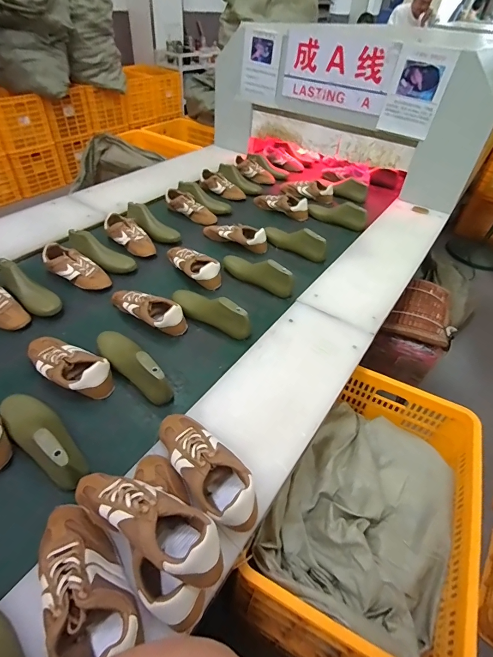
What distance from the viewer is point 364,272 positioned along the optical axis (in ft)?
3.968

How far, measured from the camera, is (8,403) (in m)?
0.755

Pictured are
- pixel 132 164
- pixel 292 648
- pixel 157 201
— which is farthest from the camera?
pixel 132 164

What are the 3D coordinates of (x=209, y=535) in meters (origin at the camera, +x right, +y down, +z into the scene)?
(-0.047, 0.264, 0.455)

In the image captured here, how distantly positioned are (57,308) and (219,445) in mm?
636

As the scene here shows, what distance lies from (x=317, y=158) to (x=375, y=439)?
169.3 centimetres

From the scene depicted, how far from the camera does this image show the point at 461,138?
1429mm

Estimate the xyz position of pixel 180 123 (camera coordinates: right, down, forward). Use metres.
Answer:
(-0.467, -1.445, 2.511)

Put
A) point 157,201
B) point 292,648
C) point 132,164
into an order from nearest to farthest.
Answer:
point 292,648 → point 157,201 → point 132,164

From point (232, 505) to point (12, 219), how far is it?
1230mm

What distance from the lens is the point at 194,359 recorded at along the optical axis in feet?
3.077

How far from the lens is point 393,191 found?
70.85 inches

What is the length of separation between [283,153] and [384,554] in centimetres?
191.2

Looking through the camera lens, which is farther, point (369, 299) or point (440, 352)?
point (440, 352)

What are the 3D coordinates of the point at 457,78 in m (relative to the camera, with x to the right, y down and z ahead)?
(0.795, -0.941, 1.340)

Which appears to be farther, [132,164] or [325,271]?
[132,164]

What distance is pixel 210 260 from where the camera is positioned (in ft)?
3.776

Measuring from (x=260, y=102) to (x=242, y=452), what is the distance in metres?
1.769

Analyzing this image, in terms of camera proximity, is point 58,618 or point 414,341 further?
point 414,341

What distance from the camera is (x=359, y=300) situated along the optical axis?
1.083 metres

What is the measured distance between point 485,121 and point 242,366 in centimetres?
136.9

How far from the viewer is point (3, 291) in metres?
0.977

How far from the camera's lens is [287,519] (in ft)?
2.635
